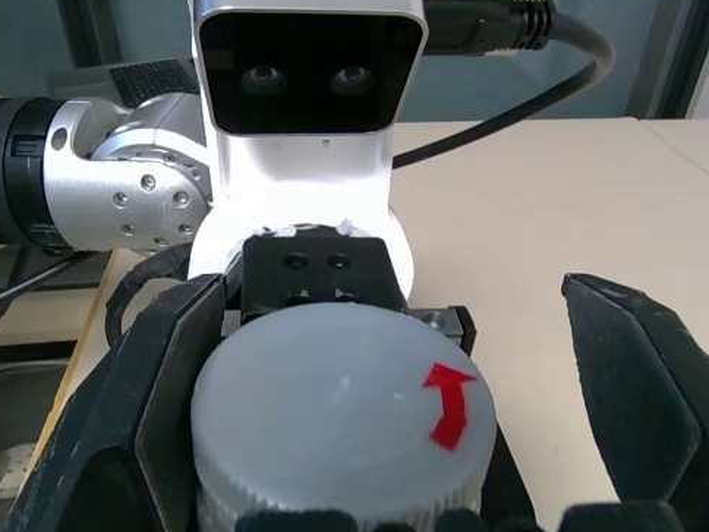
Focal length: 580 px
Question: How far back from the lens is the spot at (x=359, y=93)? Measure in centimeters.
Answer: 14.1 centimeters.

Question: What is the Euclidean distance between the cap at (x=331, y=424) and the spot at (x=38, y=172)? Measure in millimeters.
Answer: 170 millimeters.

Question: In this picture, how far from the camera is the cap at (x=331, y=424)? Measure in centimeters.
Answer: 9.3 centimeters.

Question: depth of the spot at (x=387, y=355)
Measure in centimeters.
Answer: 10.5 centimeters.

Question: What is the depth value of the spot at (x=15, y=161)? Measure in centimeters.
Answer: 20.7 centimeters.

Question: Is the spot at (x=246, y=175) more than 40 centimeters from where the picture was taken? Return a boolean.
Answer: False

